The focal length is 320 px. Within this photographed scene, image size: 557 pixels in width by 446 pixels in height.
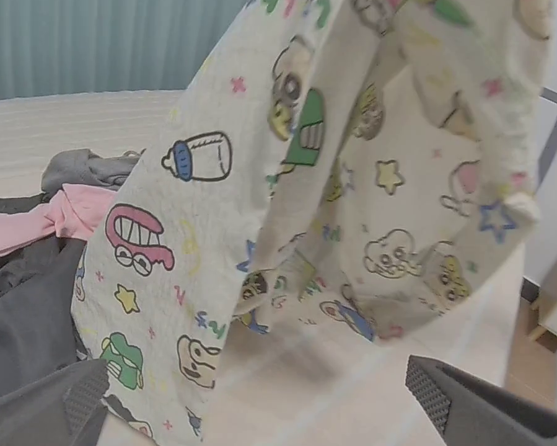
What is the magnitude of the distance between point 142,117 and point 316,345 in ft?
2.781

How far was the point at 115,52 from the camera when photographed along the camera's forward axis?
1275mm

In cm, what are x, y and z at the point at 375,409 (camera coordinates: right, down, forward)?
(10.5, 19.9, 31.2)

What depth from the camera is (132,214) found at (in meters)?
0.173

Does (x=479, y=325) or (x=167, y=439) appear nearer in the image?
(x=167, y=439)

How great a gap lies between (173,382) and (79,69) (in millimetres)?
1507

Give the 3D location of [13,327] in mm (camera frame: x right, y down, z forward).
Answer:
(-209, 87, 201)

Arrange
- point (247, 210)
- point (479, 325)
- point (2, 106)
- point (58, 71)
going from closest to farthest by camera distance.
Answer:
point (247, 210), point (479, 325), point (2, 106), point (58, 71)

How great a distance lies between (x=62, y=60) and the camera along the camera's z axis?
3.623 ft

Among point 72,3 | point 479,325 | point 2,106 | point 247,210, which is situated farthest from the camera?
point 72,3

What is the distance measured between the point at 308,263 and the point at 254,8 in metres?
0.180

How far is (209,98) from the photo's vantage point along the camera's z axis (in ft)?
0.461

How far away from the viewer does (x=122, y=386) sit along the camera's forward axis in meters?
0.224

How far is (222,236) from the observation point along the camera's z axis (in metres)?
0.152

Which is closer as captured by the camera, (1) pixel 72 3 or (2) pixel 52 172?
(2) pixel 52 172

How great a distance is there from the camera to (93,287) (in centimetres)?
21.1

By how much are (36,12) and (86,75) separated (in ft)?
1.186

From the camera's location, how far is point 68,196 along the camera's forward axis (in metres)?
0.313

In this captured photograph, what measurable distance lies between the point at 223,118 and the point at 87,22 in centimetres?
148.5

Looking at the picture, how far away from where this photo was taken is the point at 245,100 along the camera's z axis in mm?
134

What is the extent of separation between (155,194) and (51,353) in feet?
0.580

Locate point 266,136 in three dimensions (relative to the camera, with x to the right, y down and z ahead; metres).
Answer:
(-0.005, -0.037, 0.133)

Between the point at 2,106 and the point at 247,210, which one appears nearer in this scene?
the point at 247,210
